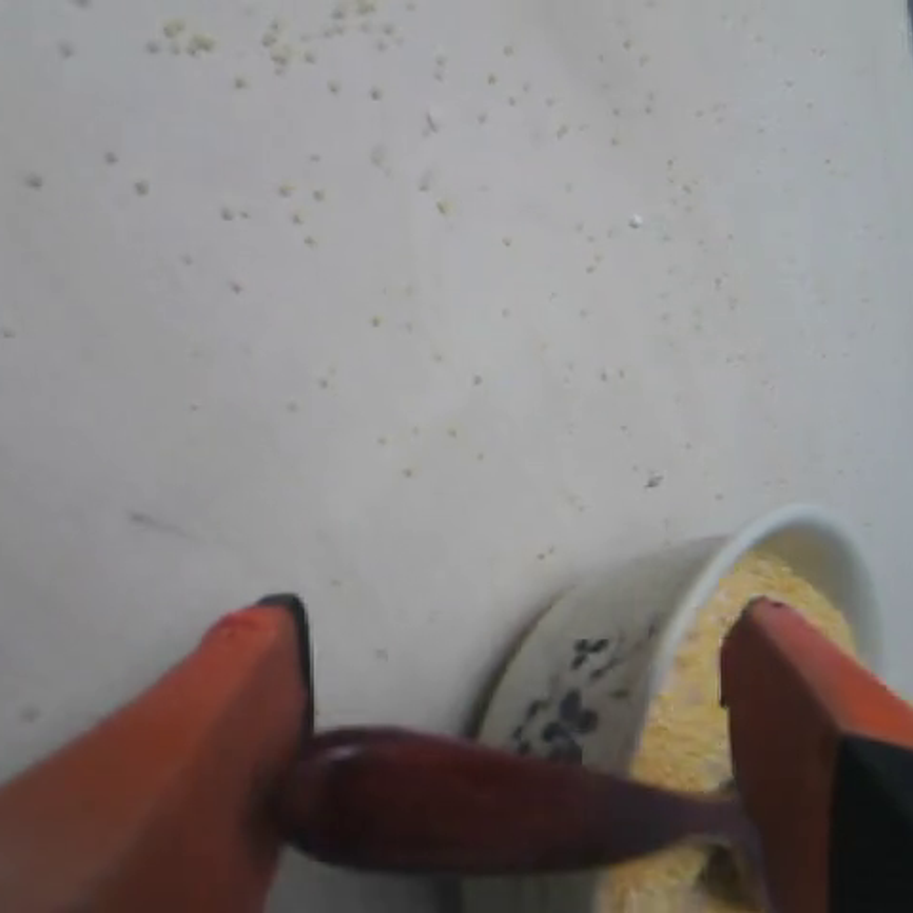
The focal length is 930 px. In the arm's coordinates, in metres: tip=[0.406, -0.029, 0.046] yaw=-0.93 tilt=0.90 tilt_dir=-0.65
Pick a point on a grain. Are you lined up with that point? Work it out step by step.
Grain: at (693, 731)
Spot straight below the gripper: (273, 578)
Offset right in the image ≈ 0.056 m
Offset up in the image ≈ -0.032 m
Image right, in the arm's axes = (cos(yaw), sin(yaw)) = (cos(-0.93), sin(-0.93)) = (0.598, -0.802)
Image up, in the arm's axes = (-sin(yaw), cos(yaw)) = (0.802, 0.598)
Move = offset right * image right + offset up * image up = 0.056 * (0.598, -0.802) + (-0.032) * (0.802, 0.598) = (0.008, -0.064) m
Target = tip + move = (0.406, -0.029) + (0.008, -0.064) = (0.414, -0.093) m
Length of the move = sqrt(0.008^2 + (-0.064)^2) = 0.064 m
Lined up (within 0.02 m)? 0.064 >= 0.02, so no
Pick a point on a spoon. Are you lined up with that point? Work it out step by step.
Spoon: at (466, 801)
Spot straight below the gripper: (273, 578)
Offset right in the image ≈ -0.019 m, ignoring height (the point only appears right of the landing spot because of the viewpoint)
Offset up in the image ≈ -0.007 m
Image right, in the arm's axes = (cos(yaw), sin(yaw)) = (cos(-0.93), sin(-0.93)) = (0.598, -0.802)
Image up, in the arm's axes = (-sin(yaw), cos(yaw)) = (0.802, 0.598)
Move = offset right * image right + offset up * image up = -0.019 * (0.598, -0.802) + (-0.007) * (0.802, 0.598) = (-0.017, 0.011) m
Target = tip + move = (0.406, -0.029) + (-0.017, 0.011) = (0.389, -0.018) m
Length of the move = sqrt((-0.017)^2 + 0.011^2) = 0.02025 m
Lined up (within 0.02 m)? 0.02025 >= 0.02, so no
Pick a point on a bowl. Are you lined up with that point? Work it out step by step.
Bowl: at (582, 702)
Spot straight below the gripper: (273, 578)
Offset right in the image ≈ 0.031 m
Offset up in the image ≈ -0.021 m
Image right, in the arm's axes = (cos(yaw), sin(yaw)) = (cos(-0.93), sin(-0.93)) = (0.598, -0.802)
Image up, in the arm's axes = (-sin(yaw), cos(yaw)) = (0.802, 0.598)
Move = offset right * image right + offset up * image up = 0.031 * (0.598, -0.802) + (-0.021) * (0.802, 0.598) = (0.002, -0.037) m
Target = tip + move = (0.406, -0.029) + (0.002, -0.037) = (0.408, -0.066) m
Length of the move = sqrt(0.002^2 + (-0.037)^2) = 0.037 m
Lined up (within 0.02 m)? 0.037 >= 0.02, so no
